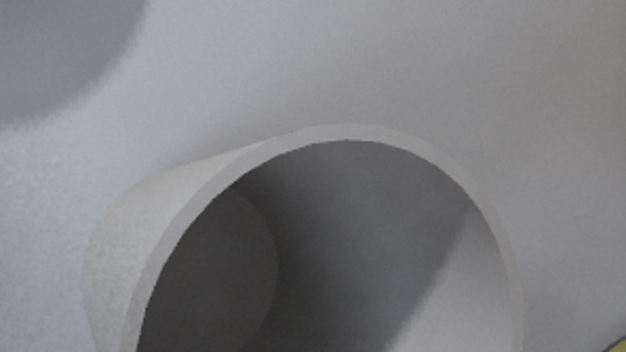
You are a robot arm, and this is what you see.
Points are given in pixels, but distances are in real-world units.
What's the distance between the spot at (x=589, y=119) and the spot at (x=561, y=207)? Somewhere around 3.3 centimetres.
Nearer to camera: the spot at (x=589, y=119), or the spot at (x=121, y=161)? the spot at (x=121, y=161)
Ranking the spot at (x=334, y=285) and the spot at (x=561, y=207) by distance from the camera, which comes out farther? The spot at (x=561, y=207), by depth.
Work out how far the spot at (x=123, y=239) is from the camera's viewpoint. Looks like 15.3 centimetres.
